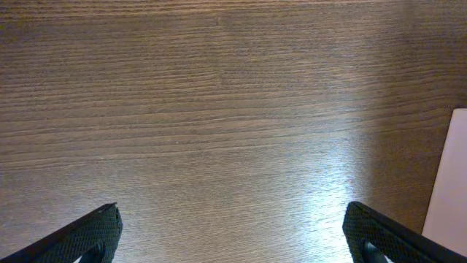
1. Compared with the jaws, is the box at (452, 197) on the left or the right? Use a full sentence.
Relative to the gripper, the box at (452, 197) is on the right.
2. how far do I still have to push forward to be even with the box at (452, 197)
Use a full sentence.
To be level with the box at (452, 197), the gripper must still advance 3 inches.
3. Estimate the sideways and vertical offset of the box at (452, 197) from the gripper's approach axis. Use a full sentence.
The in-plane displacement from the gripper axis to the box at (452, 197) amounts to 7 inches to the right and 3 inches down.
